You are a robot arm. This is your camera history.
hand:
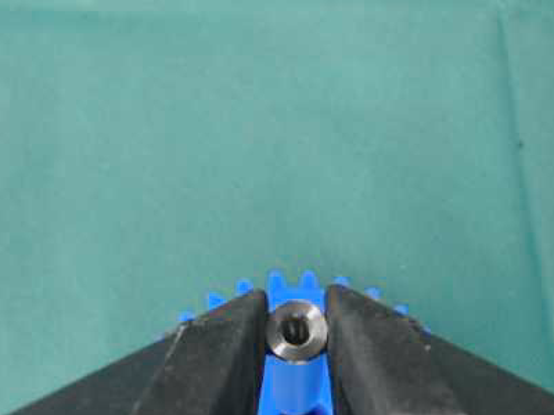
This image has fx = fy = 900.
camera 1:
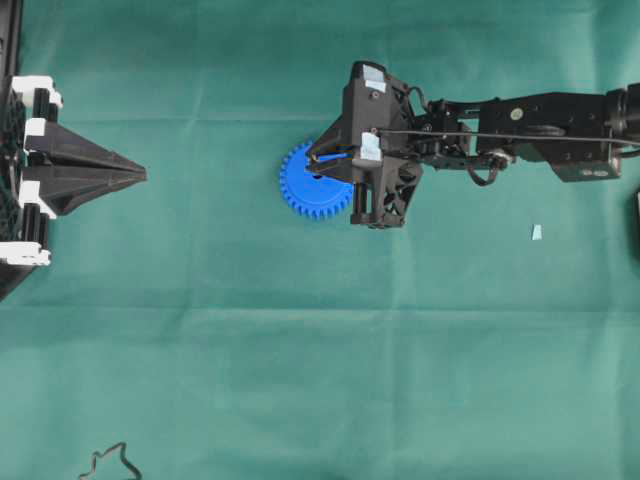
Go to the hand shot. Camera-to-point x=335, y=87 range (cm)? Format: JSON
{"estimate_cm": 29.2}
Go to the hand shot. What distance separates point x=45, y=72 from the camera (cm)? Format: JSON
{"estimate_cm": 29.0}
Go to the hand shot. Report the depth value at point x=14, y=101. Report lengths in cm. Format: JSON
{"estimate_cm": 28.6}
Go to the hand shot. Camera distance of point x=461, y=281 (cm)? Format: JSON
{"estimate_cm": 27.1}
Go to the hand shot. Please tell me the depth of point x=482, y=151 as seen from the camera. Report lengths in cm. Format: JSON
{"estimate_cm": 28.6}
